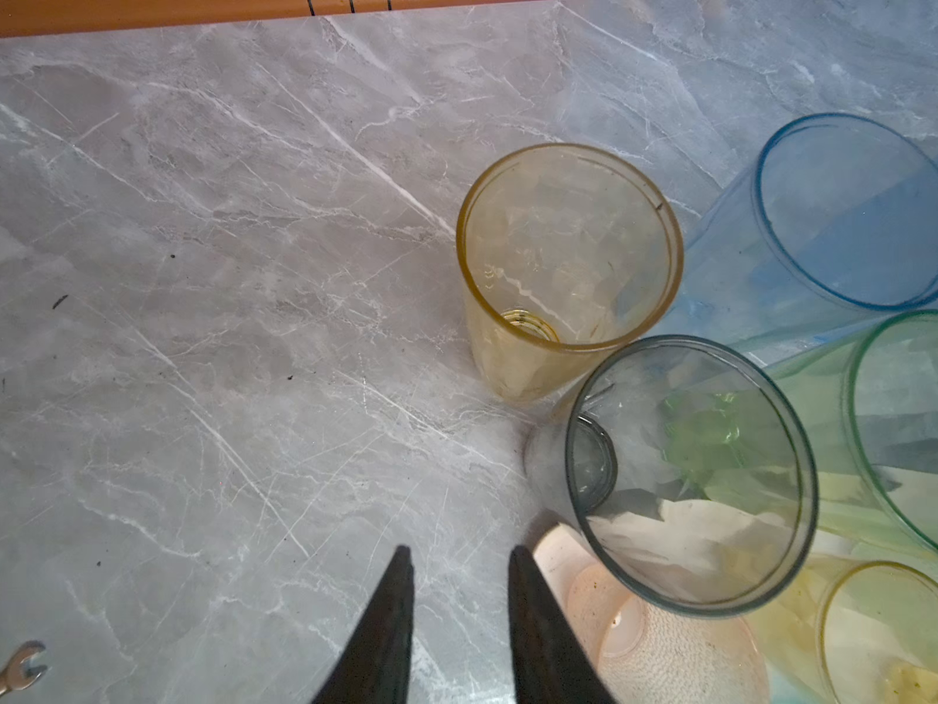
[request] How much must you move, and which ways, to put your fingers on the wrench seen at (11,673) in cm? Round it. Write numbers in words.
[reply] Twenty-five centimetres to the left, seventeen centimetres down, six centimetres forward
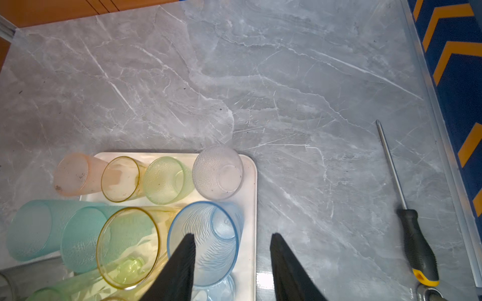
[request] How much must you move, and which ways, to put your fingers on the long-shafted screwdriver seen at (417,247) in cm? Round it. Write numbers in words.
[reply] Twenty-seven centimetres to the right, fifteen centimetres down, ten centimetres forward
